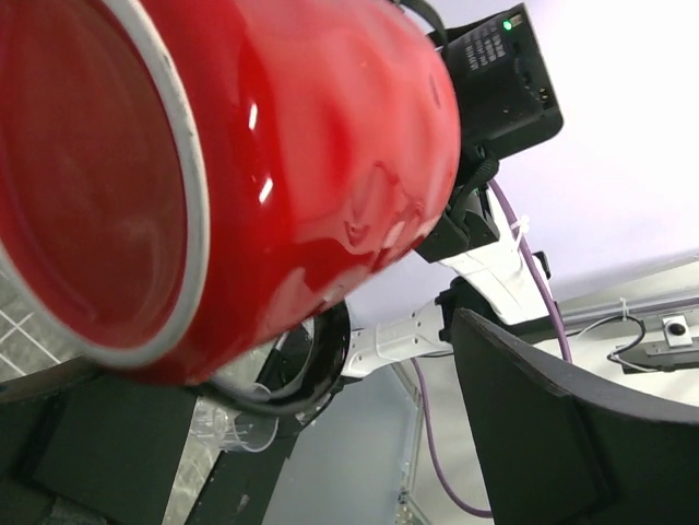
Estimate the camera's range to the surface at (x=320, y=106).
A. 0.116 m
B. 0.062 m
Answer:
B.
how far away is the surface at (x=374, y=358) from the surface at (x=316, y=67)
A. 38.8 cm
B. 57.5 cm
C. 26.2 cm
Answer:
B.
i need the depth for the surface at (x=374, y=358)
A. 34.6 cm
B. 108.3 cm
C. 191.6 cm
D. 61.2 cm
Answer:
D.
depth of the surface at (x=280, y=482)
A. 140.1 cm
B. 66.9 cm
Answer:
B.
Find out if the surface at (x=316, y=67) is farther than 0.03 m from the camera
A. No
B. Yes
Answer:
B.
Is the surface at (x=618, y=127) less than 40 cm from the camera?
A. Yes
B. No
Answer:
B.
